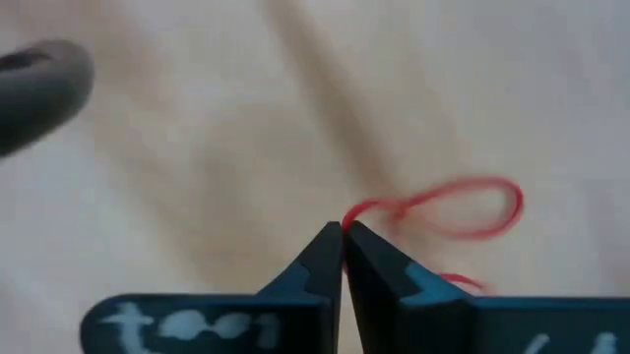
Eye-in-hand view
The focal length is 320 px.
Is pixel (545, 69) nearer than 0.2 m to the camera or not? Return a boolean. -> true
For this image, determine the depth of pixel (286, 24). -> 0.107 m.
distance camera pixel (289, 85) -> Its depth is about 0.114 m.
Compute the depth of pixel (413, 196) in camera coordinates. -> Roughly 0.127 m.
